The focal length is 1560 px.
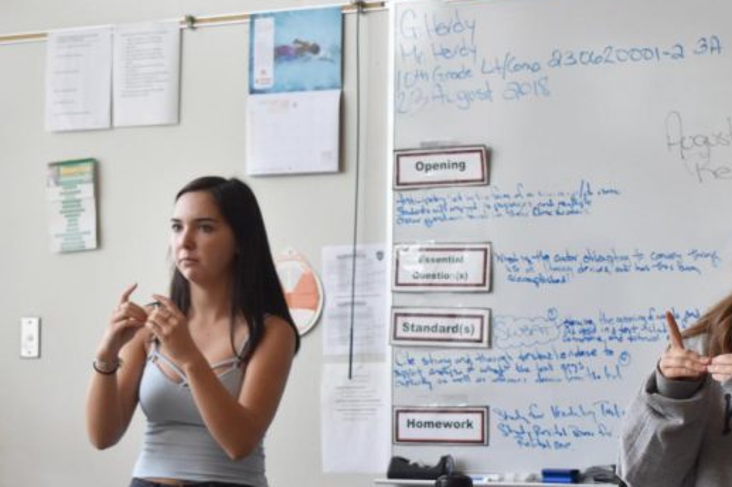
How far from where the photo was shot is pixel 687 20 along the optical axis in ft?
12.5

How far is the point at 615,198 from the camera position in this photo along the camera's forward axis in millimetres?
3839

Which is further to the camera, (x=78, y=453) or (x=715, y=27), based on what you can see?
(x=78, y=453)

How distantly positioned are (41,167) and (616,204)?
1738mm

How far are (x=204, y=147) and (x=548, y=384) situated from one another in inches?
47.3

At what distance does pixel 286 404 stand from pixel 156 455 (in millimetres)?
1227

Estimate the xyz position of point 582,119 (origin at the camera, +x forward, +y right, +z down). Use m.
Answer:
(3.89, 0.54, -0.31)

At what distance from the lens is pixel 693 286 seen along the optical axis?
374 cm

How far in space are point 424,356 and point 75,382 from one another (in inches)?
43.3

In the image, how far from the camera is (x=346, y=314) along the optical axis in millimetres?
4129

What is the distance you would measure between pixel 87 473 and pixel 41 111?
1062 mm

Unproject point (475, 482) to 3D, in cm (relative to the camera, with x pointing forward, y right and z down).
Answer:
(385, 27, 59)

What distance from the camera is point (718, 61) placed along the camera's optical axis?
376 centimetres

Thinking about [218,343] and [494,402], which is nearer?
[218,343]

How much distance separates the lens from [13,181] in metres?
4.63

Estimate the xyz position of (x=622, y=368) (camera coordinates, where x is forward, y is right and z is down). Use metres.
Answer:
(3.79, 0.63, 0.31)

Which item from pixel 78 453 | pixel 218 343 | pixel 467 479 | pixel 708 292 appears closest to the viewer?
pixel 467 479

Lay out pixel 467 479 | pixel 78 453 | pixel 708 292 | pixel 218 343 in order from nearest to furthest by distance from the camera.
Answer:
pixel 467 479 < pixel 218 343 < pixel 708 292 < pixel 78 453

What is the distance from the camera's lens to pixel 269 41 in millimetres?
4268

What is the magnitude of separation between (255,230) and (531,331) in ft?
3.46

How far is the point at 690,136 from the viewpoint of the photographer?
12.4 feet

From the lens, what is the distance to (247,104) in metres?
4.29

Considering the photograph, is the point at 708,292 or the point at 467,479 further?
the point at 708,292
